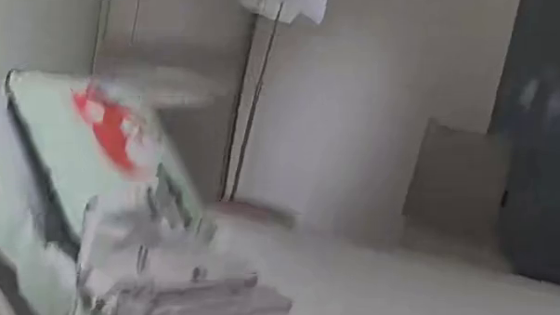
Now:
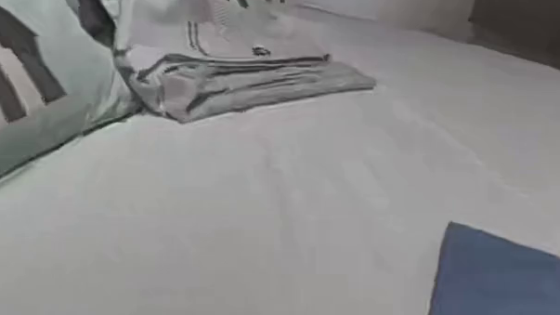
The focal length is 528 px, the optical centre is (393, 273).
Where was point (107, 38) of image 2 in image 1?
[72, 258]
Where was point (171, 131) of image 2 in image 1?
out of view
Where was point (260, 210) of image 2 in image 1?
out of view
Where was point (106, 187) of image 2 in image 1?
out of view
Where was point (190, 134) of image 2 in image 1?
out of view
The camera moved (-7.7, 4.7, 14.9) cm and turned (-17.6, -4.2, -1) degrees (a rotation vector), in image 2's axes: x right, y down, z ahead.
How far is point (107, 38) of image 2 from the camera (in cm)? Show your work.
In image 1: (72, 258)
Lens distortion: too large to triangulate
Depth ≈ 59.4 cm
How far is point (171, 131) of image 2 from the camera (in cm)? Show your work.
In image 1: out of view, so can't triangulate
Depth ≈ 50.5 cm
